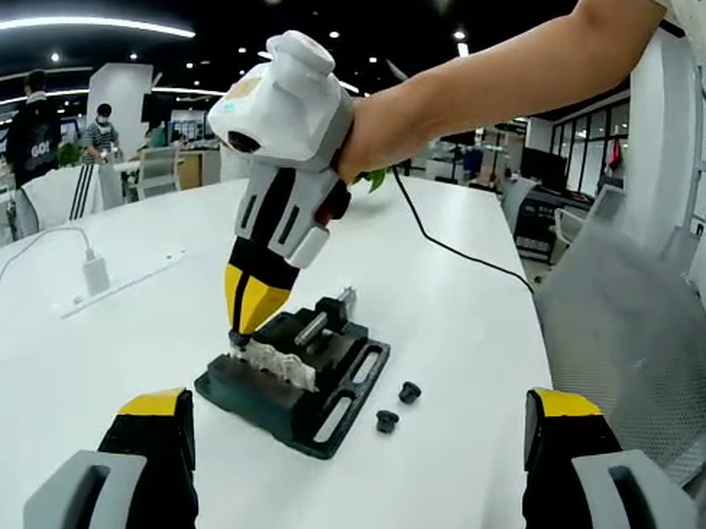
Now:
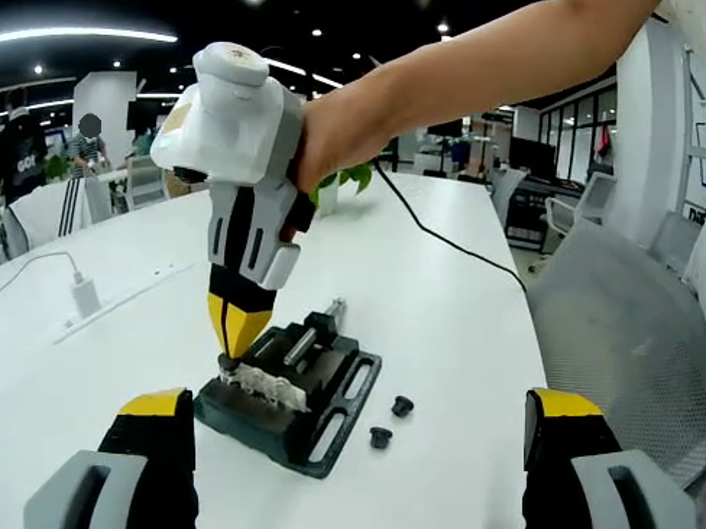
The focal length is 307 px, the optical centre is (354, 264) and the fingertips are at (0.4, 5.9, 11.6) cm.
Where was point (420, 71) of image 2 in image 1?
[454, 79]
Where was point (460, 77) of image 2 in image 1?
[491, 86]
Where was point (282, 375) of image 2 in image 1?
[293, 352]
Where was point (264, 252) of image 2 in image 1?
[297, 229]
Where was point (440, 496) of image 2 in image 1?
[444, 482]
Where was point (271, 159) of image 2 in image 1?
[323, 141]
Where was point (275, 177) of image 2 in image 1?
[324, 158]
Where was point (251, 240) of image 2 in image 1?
[285, 217]
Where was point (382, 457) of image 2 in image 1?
[387, 441]
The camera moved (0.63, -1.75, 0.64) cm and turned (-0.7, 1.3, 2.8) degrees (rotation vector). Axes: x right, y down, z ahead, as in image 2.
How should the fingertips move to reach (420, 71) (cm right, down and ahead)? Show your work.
In image 1: (454, 79)
Lens distortion: too large to triangulate
Depth by eye ≈ 16.1 cm
Right of the camera ≈ 4.1 cm
Down from the camera ≈ -12.1 cm
From the fingertips = (right, down, depth) - fingertips = (4.1, -12.1, 16.1) - (0.4, 5.9, 11.6) = (3.7, -18.0, 4.5) cm
If I closed now, would that point be between the fingertips? no
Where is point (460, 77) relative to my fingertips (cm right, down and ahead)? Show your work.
In image 1: (491, 86)
Lens distortion: too large to triangulate
Depth by eye ≈ 15.9 cm
Right of the camera ≈ 6.7 cm
Down from the camera ≈ -11.8 cm
From the fingertips = (right, down, depth) - fingertips = (6.7, -11.8, 15.9) - (0.4, 5.9, 11.6) = (6.3, -17.7, 4.3) cm
If I closed now, would that point be between the fingertips? no
